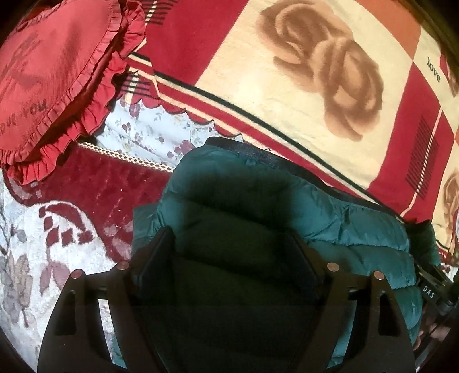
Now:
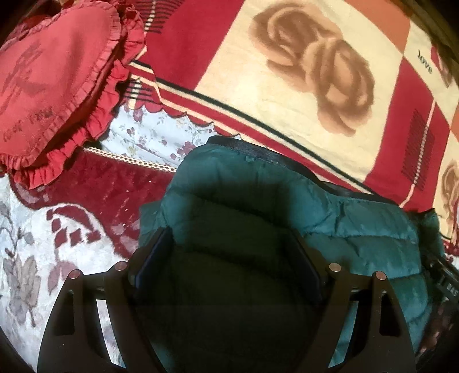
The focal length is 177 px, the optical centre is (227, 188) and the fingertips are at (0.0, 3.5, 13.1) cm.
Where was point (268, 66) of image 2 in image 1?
[274, 63]
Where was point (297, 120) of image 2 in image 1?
[302, 122]
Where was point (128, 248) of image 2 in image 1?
[120, 252]
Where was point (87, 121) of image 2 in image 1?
[82, 115]
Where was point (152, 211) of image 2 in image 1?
[147, 213]
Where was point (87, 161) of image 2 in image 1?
[81, 157]
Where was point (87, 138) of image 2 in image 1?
[81, 133]
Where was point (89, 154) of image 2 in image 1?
[83, 150]
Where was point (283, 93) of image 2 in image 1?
[288, 92]
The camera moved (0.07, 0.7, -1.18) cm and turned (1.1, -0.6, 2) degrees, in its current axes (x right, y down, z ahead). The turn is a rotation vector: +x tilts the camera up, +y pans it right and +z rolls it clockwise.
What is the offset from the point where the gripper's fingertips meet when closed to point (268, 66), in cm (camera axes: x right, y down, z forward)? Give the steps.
Match in image 1: (274, 63)
Lens distortion: too large to triangulate
Depth ≈ 17.8 cm
Right of the camera ≈ 5.1 cm
Down from the camera ≈ -15.1 cm
From the fingertips = (right, down, depth) − fingertips = (5.1, -15.1, 17.8) − (0.0, 3.5, 13.1) = (5.1, -18.6, 4.7) cm
Would the fingertips close on that exact spot? no
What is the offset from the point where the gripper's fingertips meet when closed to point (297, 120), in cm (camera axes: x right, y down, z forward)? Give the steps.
Match in image 1: (302, 122)
Lens distortion: too large to triangulate
Depth ≈ 19.6 cm
Right of the camera ≈ 8.7 cm
Down from the camera ≈ -8.3 cm
From the fingertips = (right, down, depth) − fingertips = (8.7, -8.3, 19.6) − (0.0, 3.5, 13.1) = (8.7, -11.8, 6.5) cm
Would the fingertips close on that exact spot? no
